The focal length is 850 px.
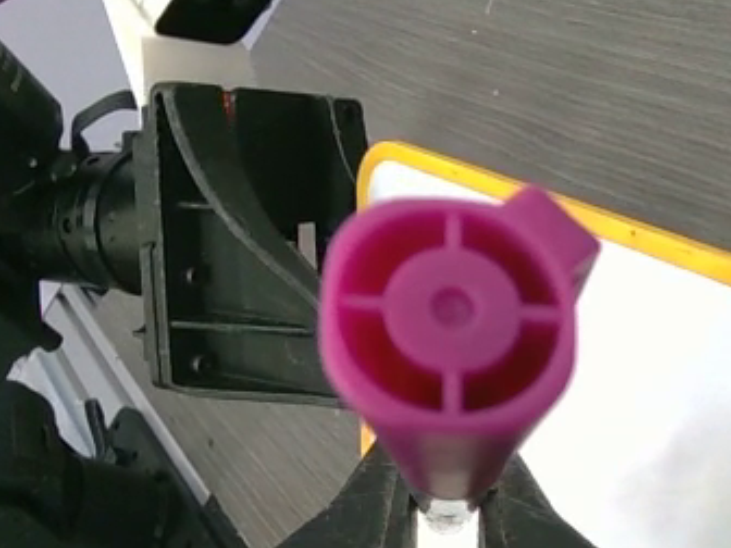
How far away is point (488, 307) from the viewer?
6.1 cm

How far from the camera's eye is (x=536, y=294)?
64 millimetres

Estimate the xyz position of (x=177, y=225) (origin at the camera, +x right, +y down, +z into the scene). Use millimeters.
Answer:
(-60, -15, 286)

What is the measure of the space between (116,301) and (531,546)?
0.642 metres

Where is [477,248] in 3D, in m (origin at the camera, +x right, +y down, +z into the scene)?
(0.009, -0.002, 0.064)

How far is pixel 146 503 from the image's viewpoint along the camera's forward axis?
507 millimetres

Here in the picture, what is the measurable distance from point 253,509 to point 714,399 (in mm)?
349

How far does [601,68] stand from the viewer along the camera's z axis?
1.394 feet

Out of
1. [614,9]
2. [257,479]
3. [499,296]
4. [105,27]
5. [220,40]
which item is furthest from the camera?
[105,27]

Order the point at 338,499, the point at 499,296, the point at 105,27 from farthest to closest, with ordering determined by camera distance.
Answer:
the point at 105,27 → the point at 338,499 → the point at 499,296

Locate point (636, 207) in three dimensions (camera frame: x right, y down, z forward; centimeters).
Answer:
(12.2, -3.0, 37.6)

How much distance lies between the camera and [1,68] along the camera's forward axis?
0.314 m

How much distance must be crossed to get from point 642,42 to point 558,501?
0.878 ft

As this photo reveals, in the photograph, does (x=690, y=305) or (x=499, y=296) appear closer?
(x=499, y=296)

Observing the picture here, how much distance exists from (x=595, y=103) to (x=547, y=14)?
0.257 ft

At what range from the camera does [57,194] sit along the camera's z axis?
0.330 metres

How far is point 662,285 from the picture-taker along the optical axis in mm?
181

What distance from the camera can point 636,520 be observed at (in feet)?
0.672

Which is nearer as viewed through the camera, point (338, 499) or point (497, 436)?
point (497, 436)

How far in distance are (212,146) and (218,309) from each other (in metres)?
0.053

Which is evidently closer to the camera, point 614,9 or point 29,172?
point 29,172

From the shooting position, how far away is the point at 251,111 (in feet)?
1.043

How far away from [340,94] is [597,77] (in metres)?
0.208
